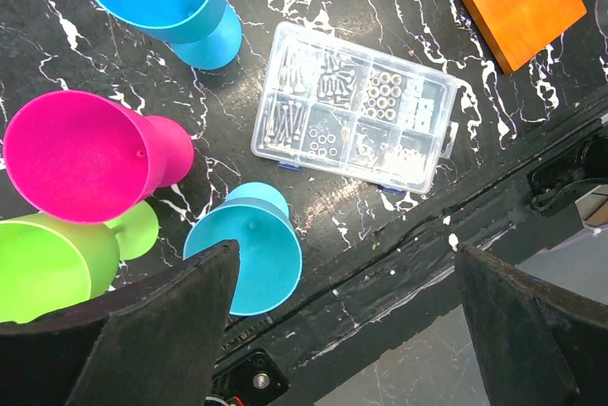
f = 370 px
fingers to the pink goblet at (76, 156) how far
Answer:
Measured at the fingertips, my distance to the pink goblet at (76, 156) is 0.250 m.
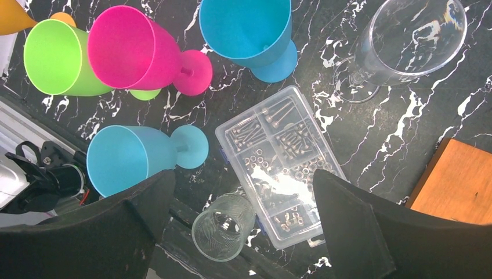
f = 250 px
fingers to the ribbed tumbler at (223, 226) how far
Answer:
Measured at the fingertips, my distance to the ribbed tumbler at (223, 226) is 0.281 m.
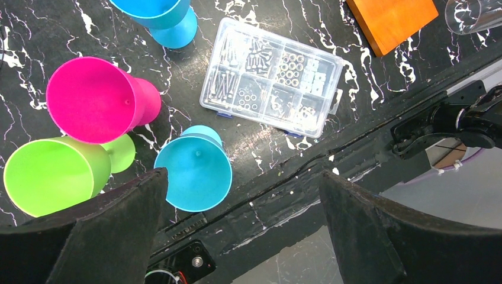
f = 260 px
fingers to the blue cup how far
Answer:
Measured at the fingertips, my distance to the blue cup is 0.204 m.
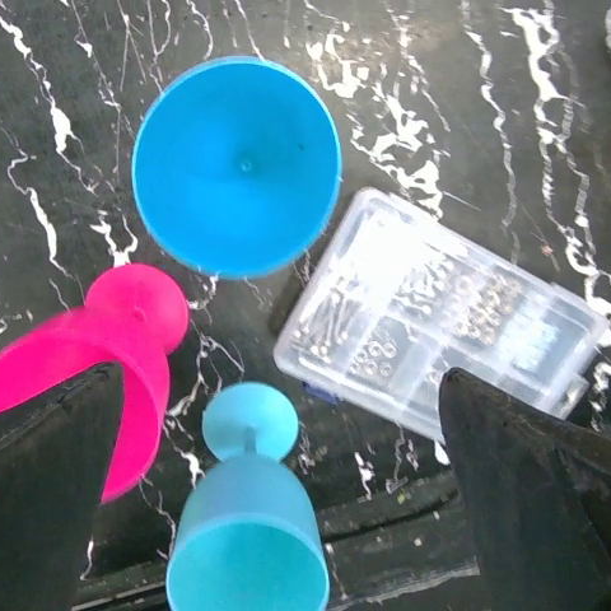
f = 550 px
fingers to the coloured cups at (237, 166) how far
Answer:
Measured at the fingertips, my distance to the coloured cups at (237, 166) is 0.215 m.
